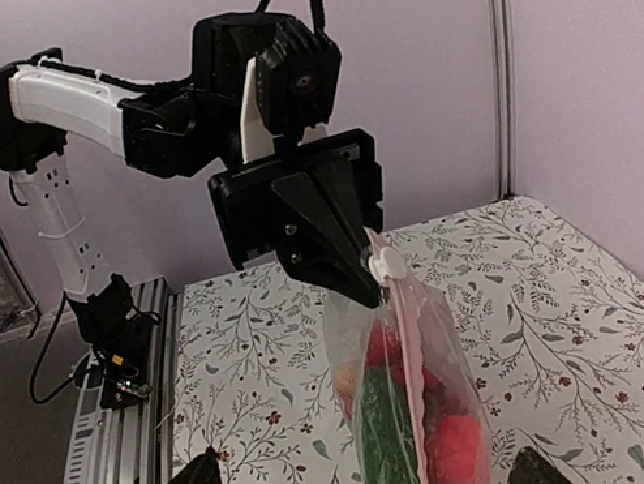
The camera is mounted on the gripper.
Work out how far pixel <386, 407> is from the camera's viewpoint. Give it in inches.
7.5 in

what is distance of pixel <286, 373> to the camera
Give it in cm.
56.5 cm

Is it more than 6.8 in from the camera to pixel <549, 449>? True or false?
true

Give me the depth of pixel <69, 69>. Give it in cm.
38.4 cm

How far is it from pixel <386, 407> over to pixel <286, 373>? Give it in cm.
39.4 cm

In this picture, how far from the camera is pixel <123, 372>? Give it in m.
0.581 m

